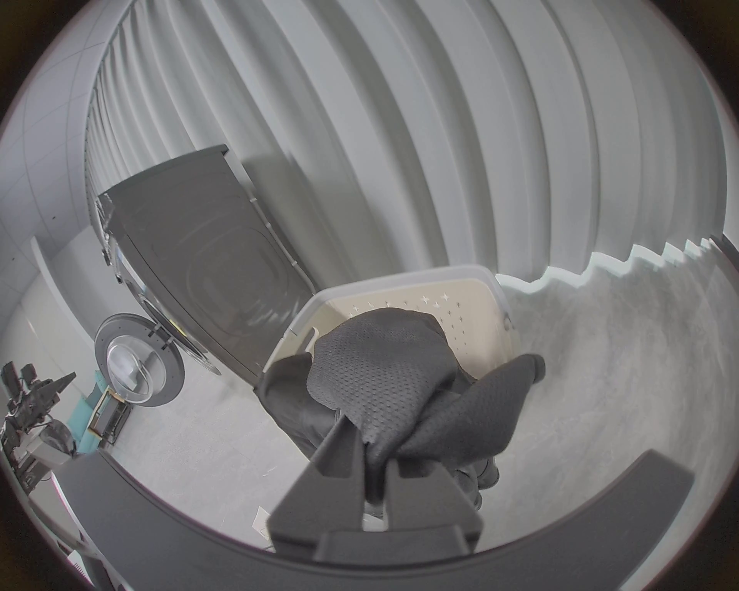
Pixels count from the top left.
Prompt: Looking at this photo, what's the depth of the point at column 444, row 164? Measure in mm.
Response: 487

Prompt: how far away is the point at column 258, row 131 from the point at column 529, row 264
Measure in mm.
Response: 1088

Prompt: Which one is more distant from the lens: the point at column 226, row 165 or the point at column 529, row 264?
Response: point at column 529, row 264

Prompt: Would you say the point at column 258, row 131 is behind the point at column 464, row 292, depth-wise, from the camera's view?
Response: yes

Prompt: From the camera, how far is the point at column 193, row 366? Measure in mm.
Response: 1319

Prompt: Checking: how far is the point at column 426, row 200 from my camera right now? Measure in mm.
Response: 603

